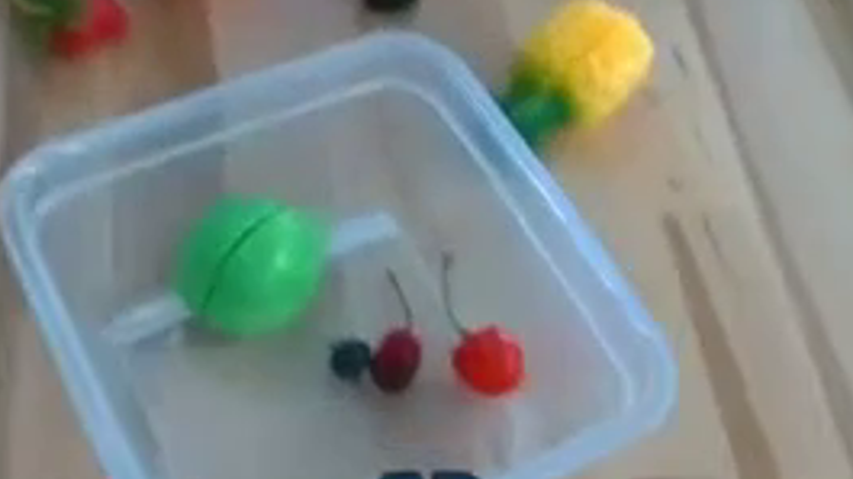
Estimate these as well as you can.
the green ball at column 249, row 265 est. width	5 centimeters.
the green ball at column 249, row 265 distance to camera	36 centimeters.
